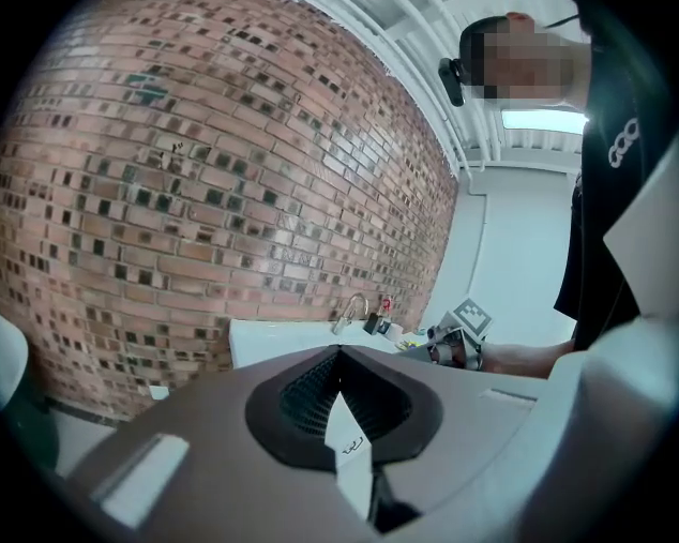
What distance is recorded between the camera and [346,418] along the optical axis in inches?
14.61

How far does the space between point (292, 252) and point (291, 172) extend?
0.30 m

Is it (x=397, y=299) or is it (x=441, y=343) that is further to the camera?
(x=397, y=299)

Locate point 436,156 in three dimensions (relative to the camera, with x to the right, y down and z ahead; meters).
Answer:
(0.868, -1.023, 1.136)

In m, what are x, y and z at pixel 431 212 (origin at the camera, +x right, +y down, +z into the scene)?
(0.800, -0.513, 1.259)

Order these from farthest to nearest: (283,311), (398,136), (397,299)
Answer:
1. (397,299)
2. (398,136)
3. (283,311)

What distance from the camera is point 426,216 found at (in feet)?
4.01

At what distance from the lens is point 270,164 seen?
0.48 m

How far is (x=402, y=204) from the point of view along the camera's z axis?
3.186ft

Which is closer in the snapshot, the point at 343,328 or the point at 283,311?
the point at 283,311

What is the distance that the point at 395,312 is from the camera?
4.259 ft

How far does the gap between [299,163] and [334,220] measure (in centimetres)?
27.8

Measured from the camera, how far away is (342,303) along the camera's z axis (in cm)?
87.5

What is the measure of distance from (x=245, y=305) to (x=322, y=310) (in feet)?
1.21

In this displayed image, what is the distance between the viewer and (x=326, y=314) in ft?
2.72

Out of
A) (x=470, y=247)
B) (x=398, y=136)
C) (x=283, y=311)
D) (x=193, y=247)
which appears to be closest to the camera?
(x=193, y=247)

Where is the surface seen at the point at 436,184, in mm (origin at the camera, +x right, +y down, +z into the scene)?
(874, -779, 1226)

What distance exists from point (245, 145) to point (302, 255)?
45.9 cm

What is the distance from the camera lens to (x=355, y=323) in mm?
970

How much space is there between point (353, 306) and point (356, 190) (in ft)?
2.10

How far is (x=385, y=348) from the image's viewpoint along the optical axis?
87.1cm

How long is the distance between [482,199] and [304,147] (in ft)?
6.60

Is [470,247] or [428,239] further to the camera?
[470,247]
